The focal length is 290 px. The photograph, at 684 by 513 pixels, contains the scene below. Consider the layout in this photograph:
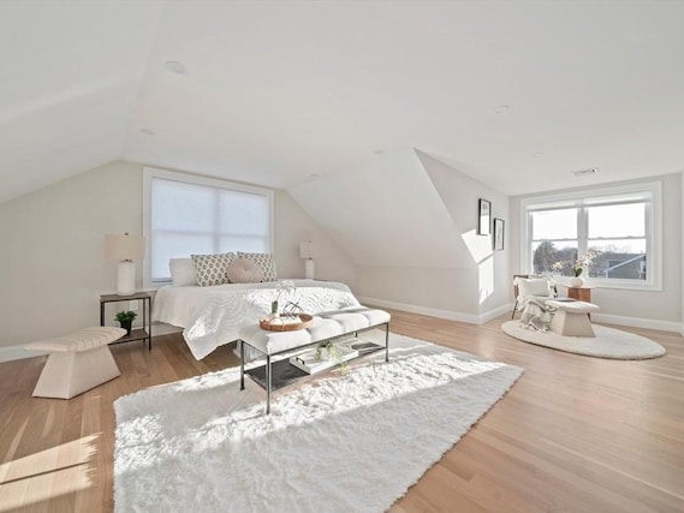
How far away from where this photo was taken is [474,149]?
3.20 m

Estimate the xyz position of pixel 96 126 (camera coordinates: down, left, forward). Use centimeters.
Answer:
(-109, 204, 247)

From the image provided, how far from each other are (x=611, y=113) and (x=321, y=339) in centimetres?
301

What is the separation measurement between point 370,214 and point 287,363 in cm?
292

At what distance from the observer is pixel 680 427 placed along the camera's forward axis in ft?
5.67

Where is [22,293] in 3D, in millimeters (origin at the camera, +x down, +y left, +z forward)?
(382, 3253, 3036)

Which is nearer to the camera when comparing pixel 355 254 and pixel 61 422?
pixel 61 422

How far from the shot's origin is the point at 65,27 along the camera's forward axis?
4.19 ft

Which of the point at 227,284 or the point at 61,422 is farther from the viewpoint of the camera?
the point at 227,284

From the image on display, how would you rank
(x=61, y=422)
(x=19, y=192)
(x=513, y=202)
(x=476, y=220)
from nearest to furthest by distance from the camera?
1. (x=61, y=422)
2. (x=19, y=192)
3. (x=476, y=220)
4. (x=513, y=202)

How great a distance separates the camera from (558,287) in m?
4.81

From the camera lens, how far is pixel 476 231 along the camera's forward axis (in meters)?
4.35

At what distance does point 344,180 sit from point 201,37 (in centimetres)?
277

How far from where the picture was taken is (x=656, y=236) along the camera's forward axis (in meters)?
3.99

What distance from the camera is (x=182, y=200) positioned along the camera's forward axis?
4.11 meters

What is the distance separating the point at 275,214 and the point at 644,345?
5327mm

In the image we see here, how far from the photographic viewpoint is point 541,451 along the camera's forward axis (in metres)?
1.54

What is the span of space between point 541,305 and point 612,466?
2.90 meters

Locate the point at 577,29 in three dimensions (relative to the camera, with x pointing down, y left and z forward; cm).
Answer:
(-120, -125, 147)

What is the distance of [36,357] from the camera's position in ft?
9.95

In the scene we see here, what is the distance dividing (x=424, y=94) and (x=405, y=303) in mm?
3957

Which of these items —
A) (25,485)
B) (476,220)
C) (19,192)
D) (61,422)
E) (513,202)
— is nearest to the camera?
(25,485)
